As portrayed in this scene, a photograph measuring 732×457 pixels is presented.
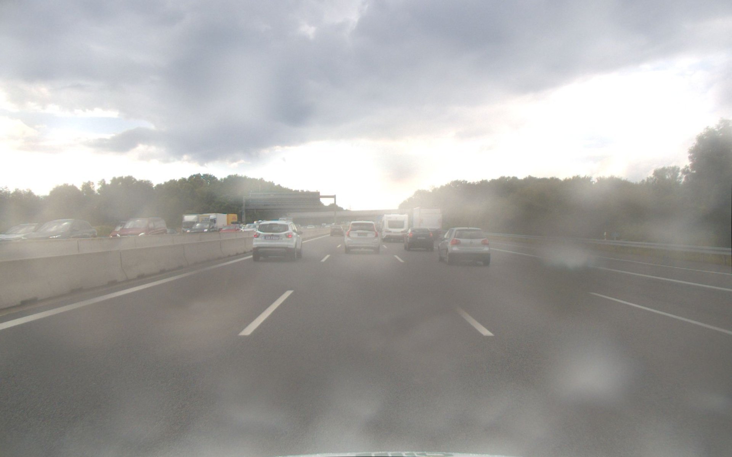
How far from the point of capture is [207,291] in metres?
14.1

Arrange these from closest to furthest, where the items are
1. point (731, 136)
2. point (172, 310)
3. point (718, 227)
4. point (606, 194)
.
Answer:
point (172, 310) → point (731, 136) → point (718, 227) → point (606, 194)

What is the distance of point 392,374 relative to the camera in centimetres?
637

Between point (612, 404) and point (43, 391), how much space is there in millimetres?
5139

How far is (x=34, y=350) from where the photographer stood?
290 inches

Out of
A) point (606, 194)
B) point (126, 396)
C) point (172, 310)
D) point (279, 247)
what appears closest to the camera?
point (126, 396)

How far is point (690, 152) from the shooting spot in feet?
146

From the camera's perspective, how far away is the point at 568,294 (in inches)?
561

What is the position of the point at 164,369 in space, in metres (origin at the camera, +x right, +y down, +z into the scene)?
(-2.19, 1.45, 6.49)

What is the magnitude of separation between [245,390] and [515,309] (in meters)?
6.80

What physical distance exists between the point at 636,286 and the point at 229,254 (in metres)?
19.3

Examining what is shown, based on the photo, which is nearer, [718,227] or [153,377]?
[153,377]

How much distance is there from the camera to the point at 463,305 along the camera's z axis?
11995 millimetres

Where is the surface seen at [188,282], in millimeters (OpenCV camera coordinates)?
(-4885, 1452, 16360)

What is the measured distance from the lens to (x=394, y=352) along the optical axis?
755 cm

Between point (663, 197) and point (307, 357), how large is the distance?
2590 inches

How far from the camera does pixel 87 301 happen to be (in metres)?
12.1

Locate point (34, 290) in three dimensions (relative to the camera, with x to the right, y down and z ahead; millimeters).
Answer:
(-6618, 1226, 12070)

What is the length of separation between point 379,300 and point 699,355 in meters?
6.42

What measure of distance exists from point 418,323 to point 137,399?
5336 millimetres

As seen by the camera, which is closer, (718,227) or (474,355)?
(474,355)

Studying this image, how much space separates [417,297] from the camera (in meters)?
13.4

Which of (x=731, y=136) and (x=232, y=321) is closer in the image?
(x=232, y=321)
